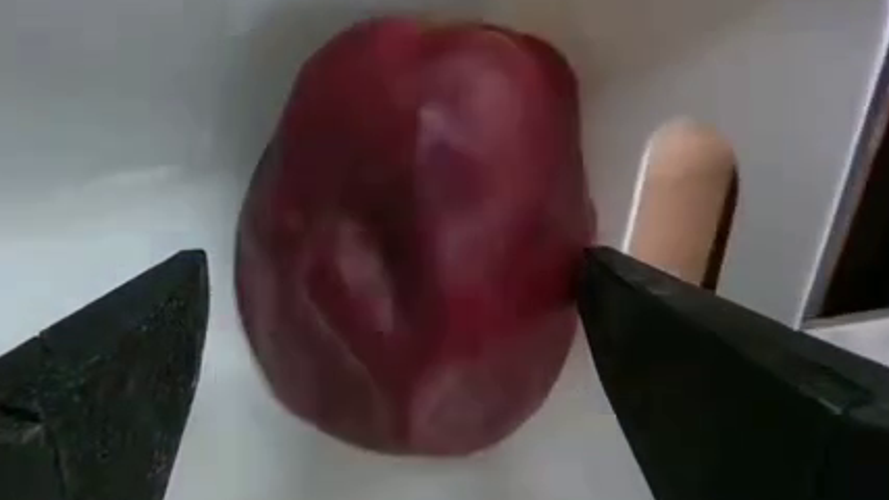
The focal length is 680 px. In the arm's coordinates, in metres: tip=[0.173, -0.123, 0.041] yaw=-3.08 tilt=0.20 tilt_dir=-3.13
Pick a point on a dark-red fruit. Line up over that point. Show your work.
Dark-red fruit: at (411, 267)
Where the gripper would land: (411, 285)
Gap right in the picture ≈ -0.001 m
Gap up in the picture ≈ 0.004 m
Picture right, in the arm's axes = (cos(yaw), sin(yaw)) = (cos(-3.08), sin(-3.08)) = (-0.998, -0.062)
Picture up, in the arm's axes = (-sin(yaw), cos(yaw)) = (0.062, -0.998)
Move = gap right * picture right + gap up * picture up = -0.001 * (-0.998, -0.062) + 0.004 * (0.062, -0.998) = (0.001, -0.004) m
Target = tip + move = (0.173, -0.123) + (0.001, -0.004) = (0.174, -0.127) m
Distance to move = sqrt(0.001^2 + (-0.004)^2) = 0.004 m
Lined up to begin with (within 0.02 m)? 0.004 < 0.02, so yes
